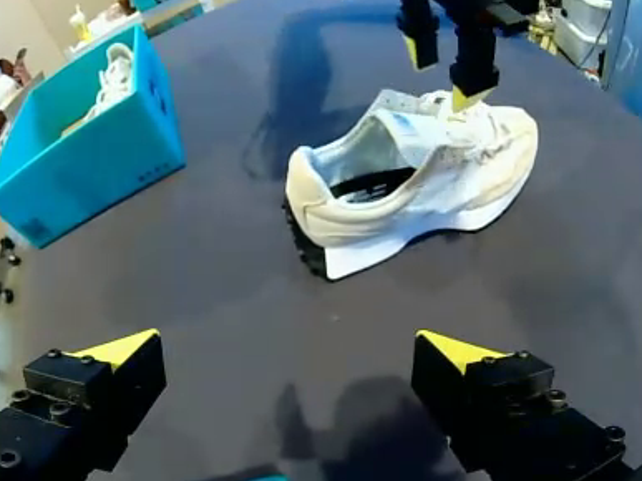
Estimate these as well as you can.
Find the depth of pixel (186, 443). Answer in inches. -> Close to 10.7 inches.
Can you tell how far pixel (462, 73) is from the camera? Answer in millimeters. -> Its depth is about 192 millimeters.
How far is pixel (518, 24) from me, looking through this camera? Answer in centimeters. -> Roughly 12.3 centimeters from the viewpoint.
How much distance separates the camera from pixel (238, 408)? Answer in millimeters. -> Pixel (238, 408) sits about 286 millimeters away.
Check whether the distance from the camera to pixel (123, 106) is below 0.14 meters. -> no
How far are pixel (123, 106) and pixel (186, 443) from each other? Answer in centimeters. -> ~38.0 centimeters
